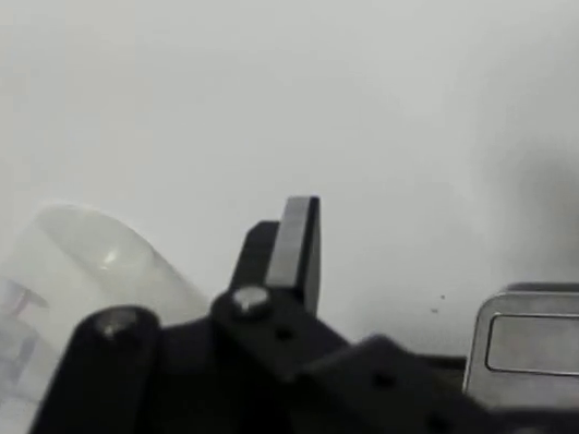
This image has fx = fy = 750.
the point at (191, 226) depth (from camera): 41.4 centimetres.
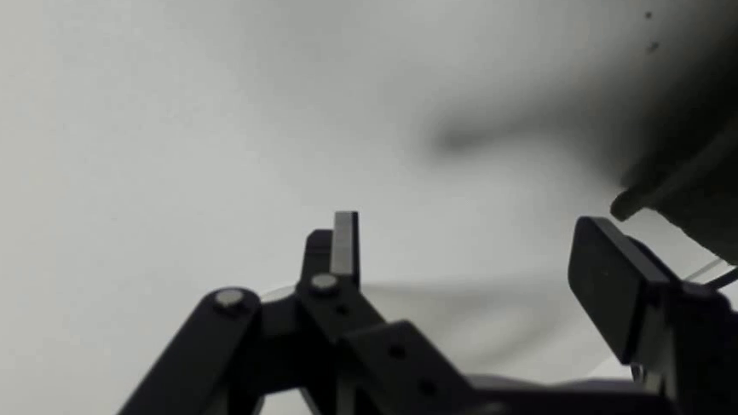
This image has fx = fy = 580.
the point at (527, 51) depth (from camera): 21.0 centimetres.
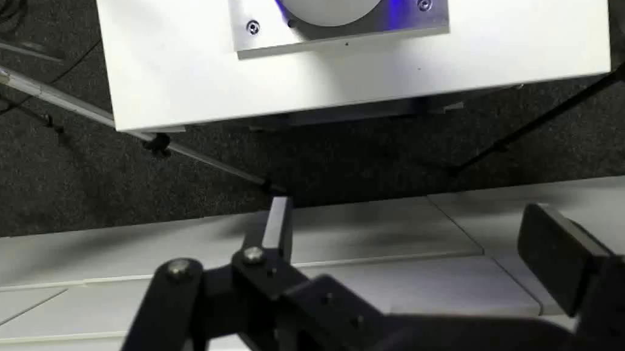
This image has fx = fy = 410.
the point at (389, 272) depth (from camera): 54.4 centimetres.
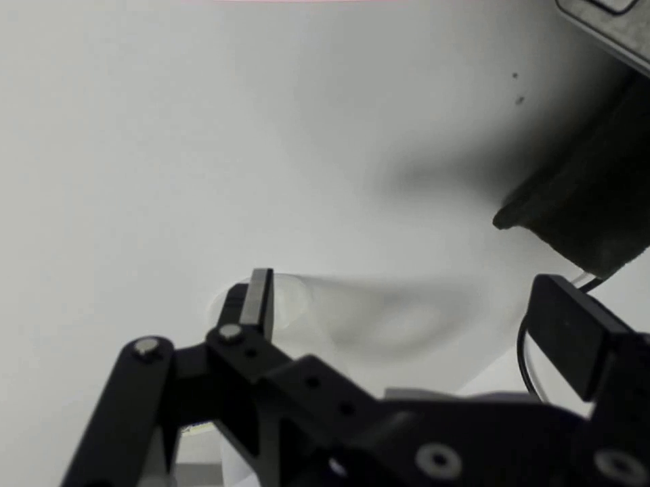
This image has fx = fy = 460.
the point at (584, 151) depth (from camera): 27.7 centimetres.
